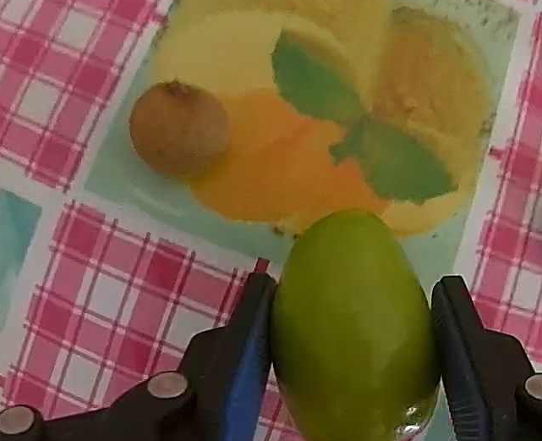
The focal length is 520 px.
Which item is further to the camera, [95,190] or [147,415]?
[95,190]

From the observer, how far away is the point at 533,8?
16.1cm

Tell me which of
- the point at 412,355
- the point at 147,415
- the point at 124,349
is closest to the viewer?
the point at 147,415

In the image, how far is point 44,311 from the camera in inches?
5.67

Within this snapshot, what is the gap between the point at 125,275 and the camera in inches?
5.77

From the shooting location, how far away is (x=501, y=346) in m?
0.085

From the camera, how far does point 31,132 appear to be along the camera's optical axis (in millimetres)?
147

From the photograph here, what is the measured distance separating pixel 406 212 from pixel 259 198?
0.146ft

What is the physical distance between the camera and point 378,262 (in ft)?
0.344

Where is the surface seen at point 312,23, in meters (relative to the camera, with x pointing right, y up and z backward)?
(0.012, 0.062, -0.155)

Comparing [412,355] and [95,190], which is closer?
[412,355]

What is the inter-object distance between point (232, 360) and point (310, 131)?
8.5cm

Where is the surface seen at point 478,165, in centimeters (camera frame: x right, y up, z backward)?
(6.6, 1.7, -15.6)

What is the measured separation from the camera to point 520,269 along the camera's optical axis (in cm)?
15.4

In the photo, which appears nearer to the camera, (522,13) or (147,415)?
(147,415)

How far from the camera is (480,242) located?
0.154 metres

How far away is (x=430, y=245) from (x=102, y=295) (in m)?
0.099

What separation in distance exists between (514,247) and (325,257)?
8.3 centimetres

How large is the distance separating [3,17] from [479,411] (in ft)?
0.570

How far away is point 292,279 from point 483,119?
9.3 cm

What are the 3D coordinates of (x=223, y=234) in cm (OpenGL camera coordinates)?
(-1.4, -0.4, -14.9)

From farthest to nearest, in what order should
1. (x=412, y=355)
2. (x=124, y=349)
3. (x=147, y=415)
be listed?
1. (x=124, y=349)
2. (x=412, y=355)
3. (x=147, y=415)

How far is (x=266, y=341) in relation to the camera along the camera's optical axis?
0.107m
